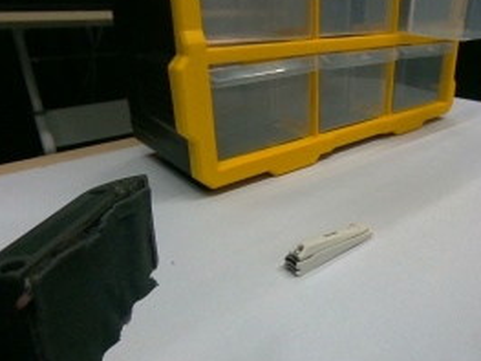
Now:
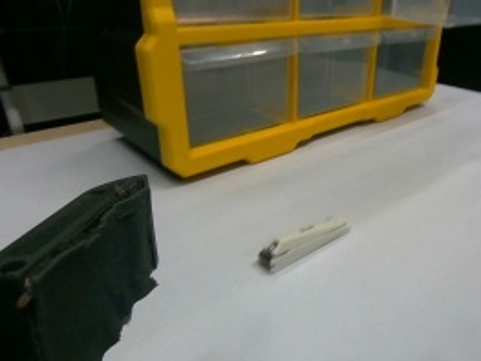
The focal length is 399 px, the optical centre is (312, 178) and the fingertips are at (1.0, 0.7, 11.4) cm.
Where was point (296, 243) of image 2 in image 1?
[321, 247]
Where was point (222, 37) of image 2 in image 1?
[247, 56]
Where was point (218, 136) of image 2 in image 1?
[244, 149]
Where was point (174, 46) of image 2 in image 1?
[204, 65]
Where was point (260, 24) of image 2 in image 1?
[283, 43]
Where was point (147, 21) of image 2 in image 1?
[179, 42]
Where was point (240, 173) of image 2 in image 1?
[265, 184]
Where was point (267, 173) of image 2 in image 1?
[291, 184]
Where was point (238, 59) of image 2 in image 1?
[263, 76]
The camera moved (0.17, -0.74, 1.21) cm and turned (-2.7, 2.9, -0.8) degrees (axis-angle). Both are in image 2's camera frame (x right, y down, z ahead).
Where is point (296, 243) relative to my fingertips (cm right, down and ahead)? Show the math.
In image 1: (321, 247)
Lens distortion: small
With the camera's turn undone = (321, 247) rotated by (2.7, -2.9, 0.8) degrees = (300, 228)
Parallax in y = 228 − 243 = -15 px
Pixels from centre = 228 − 178 = 50 px
Depth = (focal length × move down − pixels from centre × move ahead) / parallax = (399 × (-0.74) − 50 × 1.21) / (-15) = (-295.26 − 60.5) / (-15) = -355.76 / (-15) = 23.7 cm
Right of the camera = (x − centre x) × depth / focal length = (296 − 312) × 23.7 / 399 = -1.0 cm
Down from the camera = (y − centre y) × depth / focal length = (243 − 178) × 23.7 / 399 = 3.9 cm
From the fingertips = (right, down, depth) − fingertips = (-1.0, 3.9, 23.7) − (1.0, 0.7, 11.4) = (-2.0, 3.2, 12.3) cm
Between the fingers? no
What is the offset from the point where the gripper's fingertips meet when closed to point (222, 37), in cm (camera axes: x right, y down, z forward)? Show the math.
In image 1: (247, 56)
Lens distortion: small
With the camera's turn undone = (247, 56) rotated by (2.7, -2.9, 0.8) degrees = (227, 33)
Parallax in x = 227 − 222 = 5 px, too small to triangulate
Depth ≈ 30.8 cm
Right of the camera ≈ -7.1 cm
Down from the camera ≈ -10.9 cm
From the fingertips = (right, down, depth) − fingertips = (-7.1, -10.9, 30.8) − (1.0, 0.7, 11.4) = (-8.1, -11.6, 19.4) cm
Between the fingers? no
